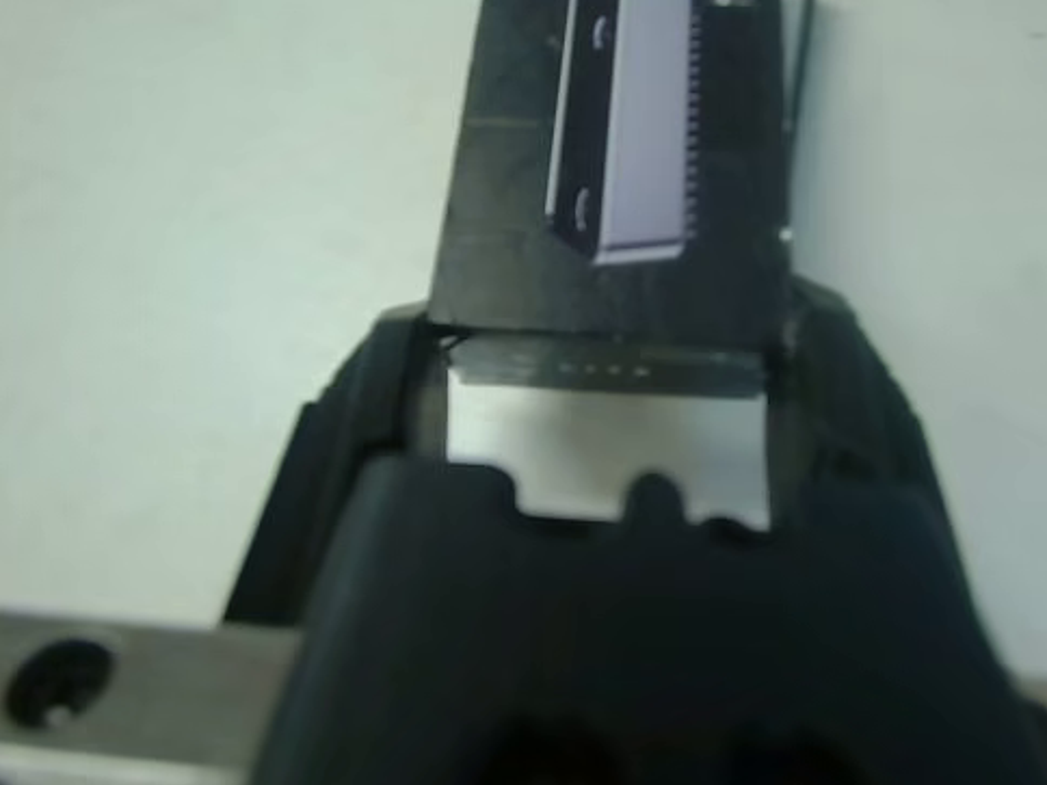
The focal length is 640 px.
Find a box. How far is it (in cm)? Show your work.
Position in the image: (619, 195)
Opposite edges: (465, 107), (781, 114)
Span in the image = sqrt((781 - 465)^2 + (114 - 107)^2) = 316 px
Real span ≈ 5.0 cm
Depth = focal length * real span / span in the image = 640 * 5.0 / 316 = 10.1 cm
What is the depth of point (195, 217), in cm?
16.8
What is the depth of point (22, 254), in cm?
16.9
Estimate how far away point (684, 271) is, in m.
0.092
